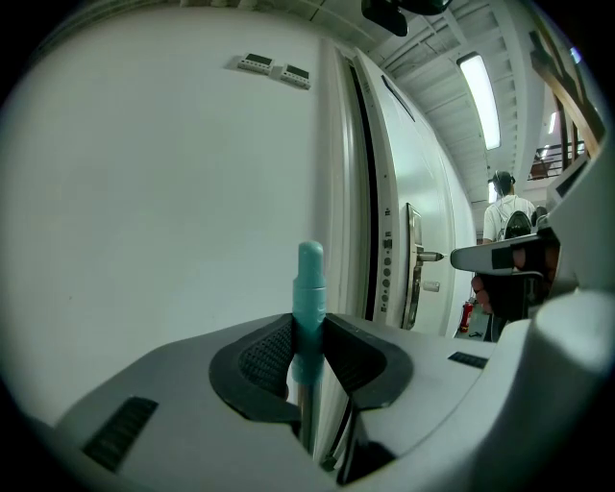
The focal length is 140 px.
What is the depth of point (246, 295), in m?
0.215
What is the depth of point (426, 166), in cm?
51.2
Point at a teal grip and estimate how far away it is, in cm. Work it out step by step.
Pixel: (310, 284)
Edge pixels: (292, 312), (325, 313)
Size in the image = sqrt((325 - 292)^2 + (313 - 312)^2) = 33 px
True size: about 2.3 cm
Distance from the camera = focal length * true size / size in the image = 140 * 2.3 / 33 = 9.8 cm
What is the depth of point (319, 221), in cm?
28.2
